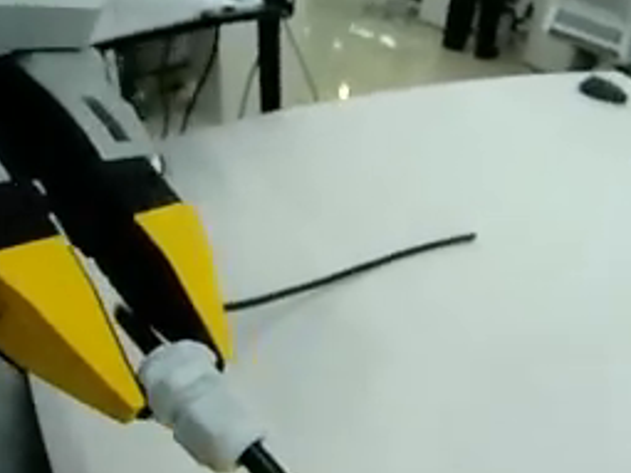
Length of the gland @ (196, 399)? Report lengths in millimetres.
33

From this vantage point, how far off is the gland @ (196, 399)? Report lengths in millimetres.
111

